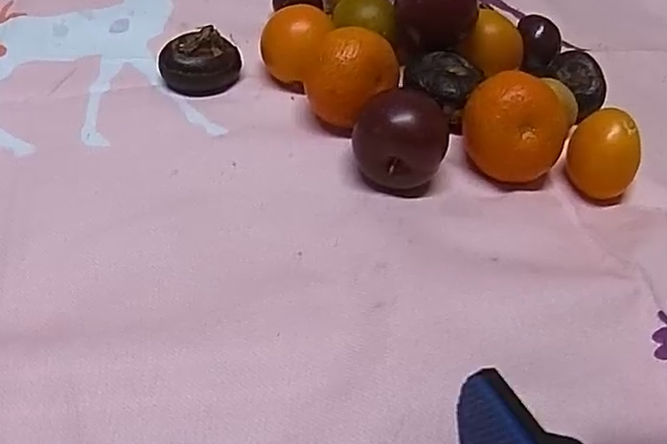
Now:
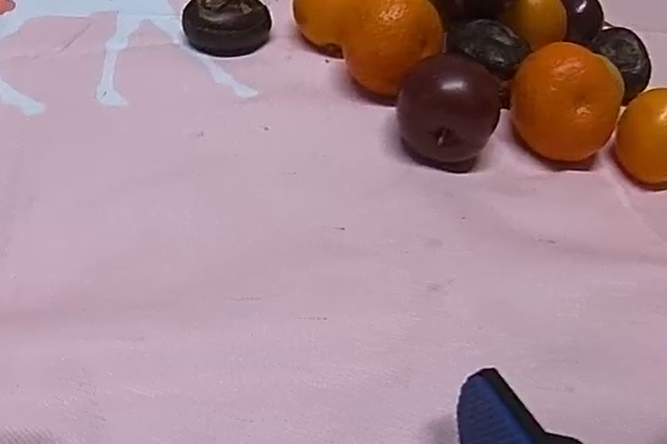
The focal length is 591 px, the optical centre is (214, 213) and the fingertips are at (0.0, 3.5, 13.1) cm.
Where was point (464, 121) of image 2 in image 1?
[413, 151]
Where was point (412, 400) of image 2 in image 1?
[357, 410]
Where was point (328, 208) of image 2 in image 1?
[288, 236]
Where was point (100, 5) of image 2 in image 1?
[85, 49]
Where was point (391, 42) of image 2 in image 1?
[346, 80]
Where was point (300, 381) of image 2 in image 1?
[258, 393]
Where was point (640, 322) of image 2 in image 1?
[578, 332]
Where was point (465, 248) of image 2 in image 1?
[411, 269]
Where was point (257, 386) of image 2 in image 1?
[221, 398]
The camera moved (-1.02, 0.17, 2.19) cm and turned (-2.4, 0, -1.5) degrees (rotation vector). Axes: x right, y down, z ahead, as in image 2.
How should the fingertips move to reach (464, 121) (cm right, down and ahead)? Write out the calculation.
In image 1: (413, 151)
Lens distortion: too large to triangulate
Depth ≈ 18.6 cm
Right of the camera ≈ 8.5 cm
Down from the camera ≈ -3.1 cm
Offset = (right, down, depth) − fingertips = (8.5, -3.1, 18.6) − (0.0, 3.5, 13.1) = (8.5, -6.6, 5.5) cm
Between the fingers? no
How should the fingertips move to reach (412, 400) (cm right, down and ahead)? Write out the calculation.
In image 1: (357, 410)
Lens distortion: too large to triangulate
Depth ≈ 13.6 cm
Right of the camera ≈ 4.9 cm
Down from the camera ≈ 4.7 cm
Offset = (right, down, depth) − fingertips = (4.9, 4.7, 13.6) − (0.0, 3.5, 13.1) = (4.9, 1.2, 0.5) cm
Between the fingers? maybe
